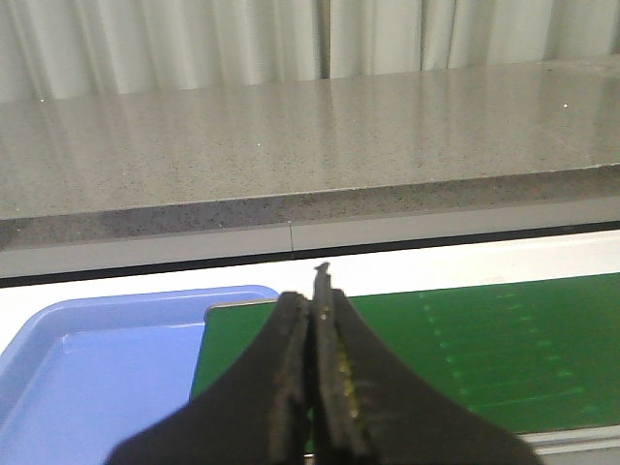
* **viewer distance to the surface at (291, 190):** 0.575 m
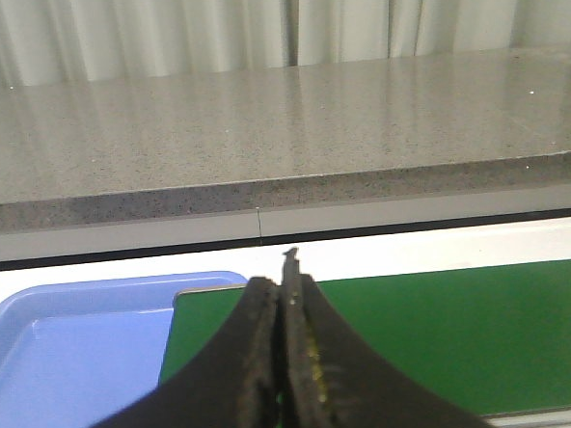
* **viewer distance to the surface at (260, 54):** 1.114 m
